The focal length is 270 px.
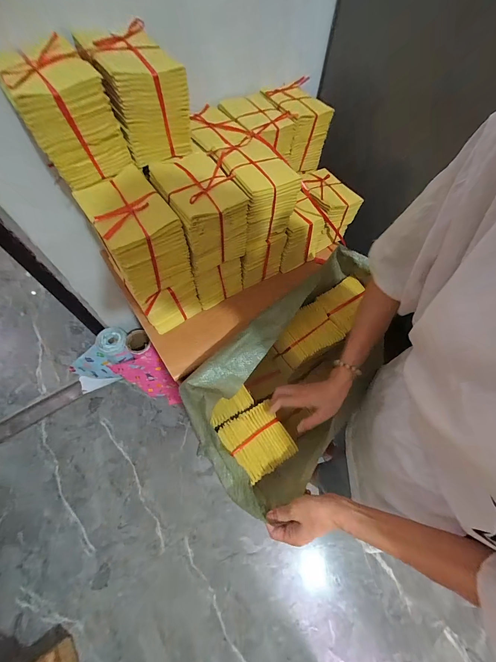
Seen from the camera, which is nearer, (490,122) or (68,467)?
(490,122)

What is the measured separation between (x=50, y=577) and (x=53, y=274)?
1.127 m

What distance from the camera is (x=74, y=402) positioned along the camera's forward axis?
1313mm

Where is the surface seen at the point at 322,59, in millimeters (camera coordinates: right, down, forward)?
(193, -703, 691)

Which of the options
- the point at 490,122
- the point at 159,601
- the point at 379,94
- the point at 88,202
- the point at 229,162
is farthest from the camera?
the point at 159,601

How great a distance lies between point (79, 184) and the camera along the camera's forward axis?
458 mm

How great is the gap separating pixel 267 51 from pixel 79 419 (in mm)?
1494

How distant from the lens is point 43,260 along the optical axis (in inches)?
28.26

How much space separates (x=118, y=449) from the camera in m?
1.220

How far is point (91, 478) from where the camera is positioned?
1.163 meters

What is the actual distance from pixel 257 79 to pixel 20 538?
5.616 feet

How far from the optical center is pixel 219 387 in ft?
1.740

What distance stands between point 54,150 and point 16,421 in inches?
53.60

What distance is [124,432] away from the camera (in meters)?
1.258

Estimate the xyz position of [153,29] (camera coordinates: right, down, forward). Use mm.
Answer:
(-182, -583, 515)

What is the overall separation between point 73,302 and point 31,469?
33.72 inches

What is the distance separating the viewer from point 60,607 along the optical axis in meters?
0.963

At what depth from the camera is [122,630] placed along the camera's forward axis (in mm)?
936

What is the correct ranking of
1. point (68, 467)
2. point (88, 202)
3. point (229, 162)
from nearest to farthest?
point (88, 202) → point (229, 162) → point (68, 467)

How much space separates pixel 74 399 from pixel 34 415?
18.4 centimetres

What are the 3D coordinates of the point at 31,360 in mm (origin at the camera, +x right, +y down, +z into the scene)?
(-1150, 156, 1418)

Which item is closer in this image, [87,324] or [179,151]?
[179,151]
